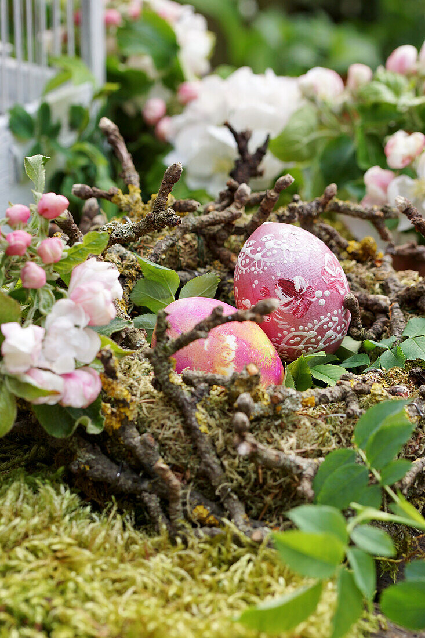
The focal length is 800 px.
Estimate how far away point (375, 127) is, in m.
0.507
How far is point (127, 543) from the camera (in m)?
0.279
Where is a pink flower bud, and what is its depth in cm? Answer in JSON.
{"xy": [321, 83], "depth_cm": 52.6}
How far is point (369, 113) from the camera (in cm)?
50.4
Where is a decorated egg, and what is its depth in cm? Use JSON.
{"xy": [294, 289], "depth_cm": 33.1}
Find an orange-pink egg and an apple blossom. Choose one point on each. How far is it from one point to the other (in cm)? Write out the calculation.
Orange-pink egg: pixel (222, 341), depth: about 31.1 cm
Apple blossom: pixel (96, 275), depth: about 27.8 cm
Difference across the image: about 5.0 cm
Depth difference = 31.1 - 27.8 = 3.3 cm
Straight-line distance = sqrt(difference across the image^2 + depth difference^2) = sqrt(5.0^2 + 3.3^2) = 6.0 cm
